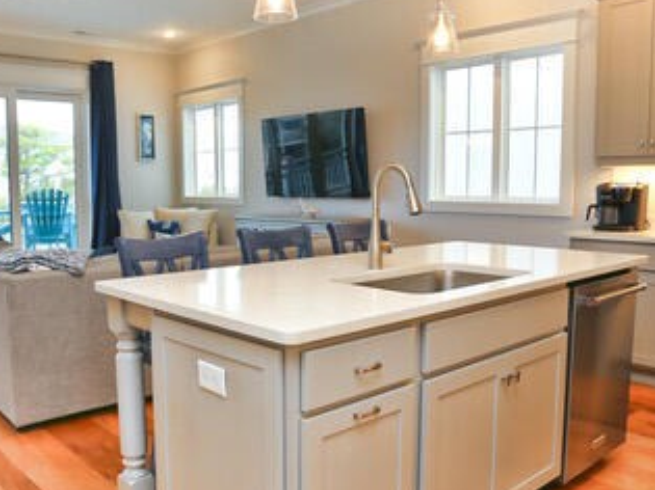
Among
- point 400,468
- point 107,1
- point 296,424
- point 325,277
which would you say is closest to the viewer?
point 296,424

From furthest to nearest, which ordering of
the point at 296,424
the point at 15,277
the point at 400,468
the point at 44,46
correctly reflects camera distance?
the point at 44,46 → the point at 15,277 → the point at 400,468 → the point at 296,424

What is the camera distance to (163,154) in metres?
7.85

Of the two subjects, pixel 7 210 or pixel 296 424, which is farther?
pixel 7 210

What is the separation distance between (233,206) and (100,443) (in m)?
4.47

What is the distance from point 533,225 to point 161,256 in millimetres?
2947

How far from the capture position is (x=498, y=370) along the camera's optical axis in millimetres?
2166

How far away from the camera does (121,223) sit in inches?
284

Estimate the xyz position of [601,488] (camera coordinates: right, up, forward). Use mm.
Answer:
(1077, -972, 2704)

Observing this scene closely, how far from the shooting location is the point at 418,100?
535cm

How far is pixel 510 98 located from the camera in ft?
16.0

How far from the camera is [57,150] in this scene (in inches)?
277

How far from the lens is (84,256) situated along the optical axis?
3326 mm

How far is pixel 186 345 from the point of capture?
1811mm

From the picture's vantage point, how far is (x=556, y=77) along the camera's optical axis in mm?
4631

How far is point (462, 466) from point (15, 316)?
7.02 ft

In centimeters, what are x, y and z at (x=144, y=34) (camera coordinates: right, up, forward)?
(-202, 231, 700)

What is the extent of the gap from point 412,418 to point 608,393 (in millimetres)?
1290

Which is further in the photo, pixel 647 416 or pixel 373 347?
pixel 647 416

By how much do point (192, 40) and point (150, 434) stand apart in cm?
553

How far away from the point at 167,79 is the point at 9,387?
5509mm

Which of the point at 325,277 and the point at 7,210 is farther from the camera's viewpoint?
the point at 7,210

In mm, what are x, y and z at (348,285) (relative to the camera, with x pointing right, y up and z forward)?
(61, -135, 2179)
